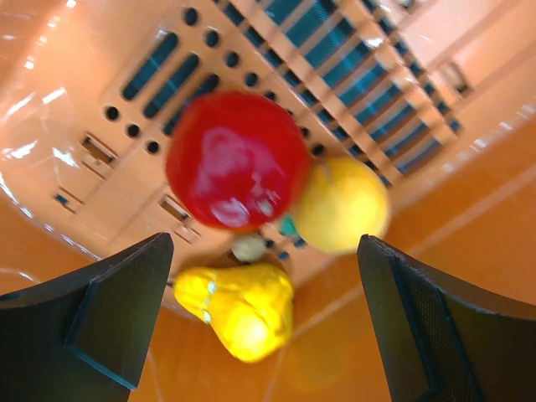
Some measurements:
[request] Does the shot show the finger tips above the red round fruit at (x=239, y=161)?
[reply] no
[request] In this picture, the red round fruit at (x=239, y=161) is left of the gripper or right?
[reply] left
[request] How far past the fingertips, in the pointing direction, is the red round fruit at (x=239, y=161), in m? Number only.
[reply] 0.025
